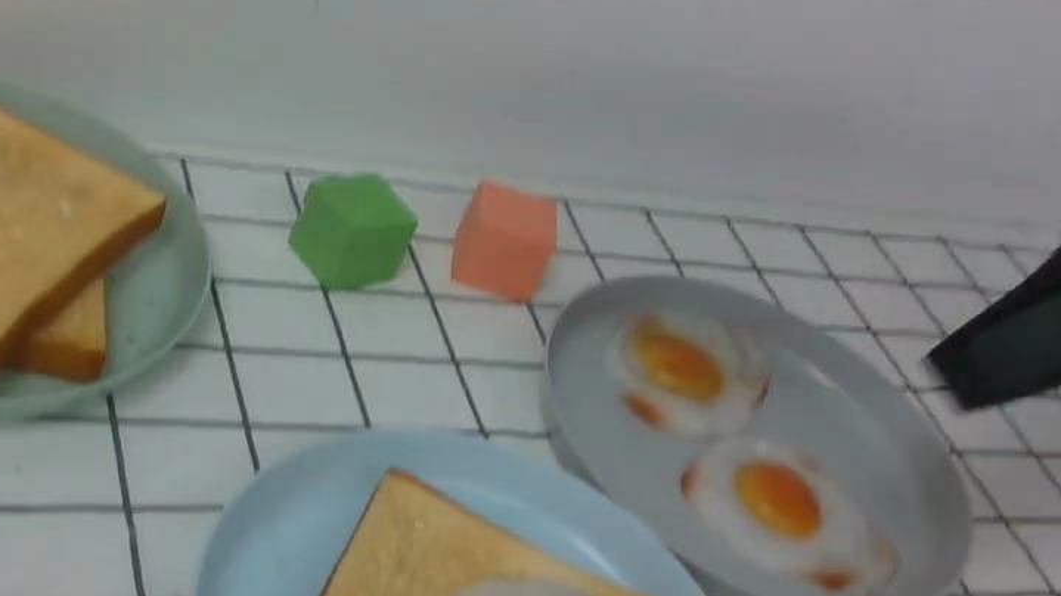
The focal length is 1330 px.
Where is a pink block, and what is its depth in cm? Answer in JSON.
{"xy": [503, 238], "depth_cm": 57.9}
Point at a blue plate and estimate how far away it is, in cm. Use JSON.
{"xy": [288, 521], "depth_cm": 45.8}
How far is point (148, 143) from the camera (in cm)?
60.0
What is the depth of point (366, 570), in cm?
42.9
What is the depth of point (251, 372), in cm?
51.4
